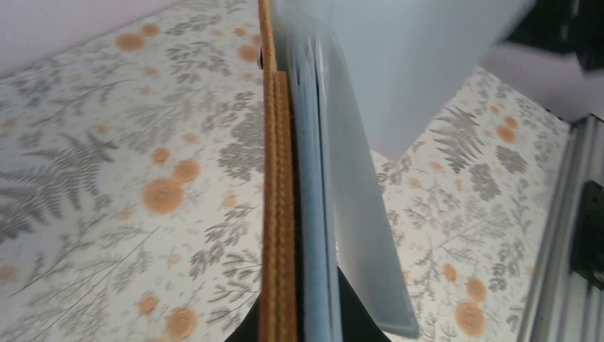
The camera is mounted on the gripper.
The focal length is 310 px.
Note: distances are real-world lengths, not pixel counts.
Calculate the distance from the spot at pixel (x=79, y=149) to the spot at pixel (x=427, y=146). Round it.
0.49 m.
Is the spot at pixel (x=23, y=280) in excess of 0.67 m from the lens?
No.
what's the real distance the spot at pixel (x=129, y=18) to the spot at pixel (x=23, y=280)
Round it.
0.39 m.
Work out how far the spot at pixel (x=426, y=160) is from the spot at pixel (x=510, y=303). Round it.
0.22 m.
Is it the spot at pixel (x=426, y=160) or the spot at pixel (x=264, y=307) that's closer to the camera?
The spot at pixel (x=264, y=307).
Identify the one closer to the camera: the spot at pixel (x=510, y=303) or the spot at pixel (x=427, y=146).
The spot at pixel (x=510, y=303).
